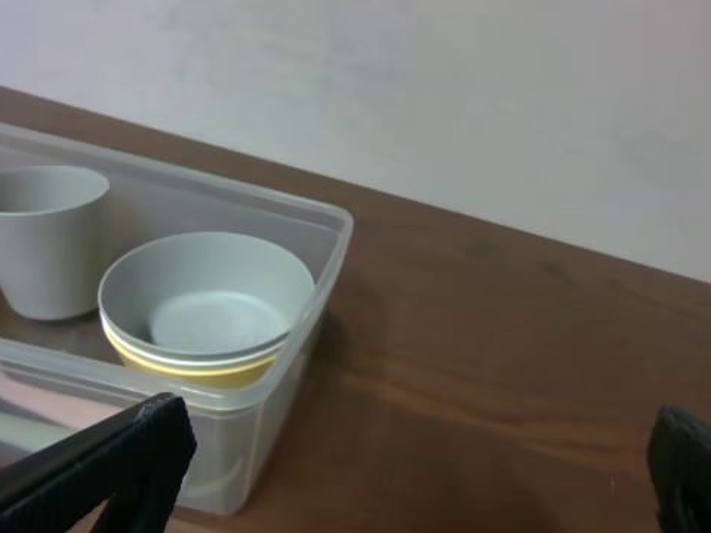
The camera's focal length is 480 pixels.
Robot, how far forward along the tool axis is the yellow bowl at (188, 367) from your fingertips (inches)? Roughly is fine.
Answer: 5 in
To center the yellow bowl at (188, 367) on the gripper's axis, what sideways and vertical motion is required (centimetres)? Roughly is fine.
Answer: 11 cm left, then 8 cm down
